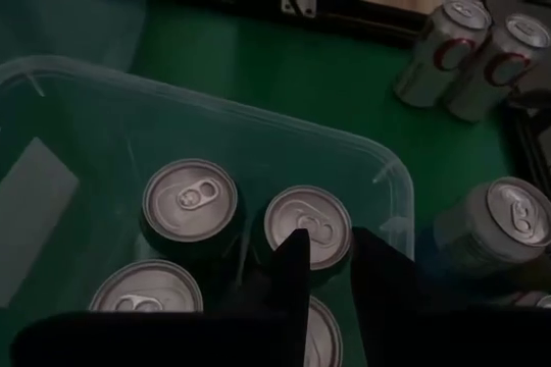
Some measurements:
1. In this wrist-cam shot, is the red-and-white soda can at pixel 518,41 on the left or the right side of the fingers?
Right
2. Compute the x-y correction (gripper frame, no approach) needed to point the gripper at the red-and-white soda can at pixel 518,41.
Right: 23.7 cm / up: 7.6 cm
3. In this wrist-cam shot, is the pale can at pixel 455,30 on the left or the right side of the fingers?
Right
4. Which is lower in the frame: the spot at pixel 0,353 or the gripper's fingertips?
The spot at pixel 0,353
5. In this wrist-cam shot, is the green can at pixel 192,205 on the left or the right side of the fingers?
Left
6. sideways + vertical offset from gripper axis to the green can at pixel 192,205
Left: 6.8 cm / down: 2.4 cm
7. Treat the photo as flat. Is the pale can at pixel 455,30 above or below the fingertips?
Above
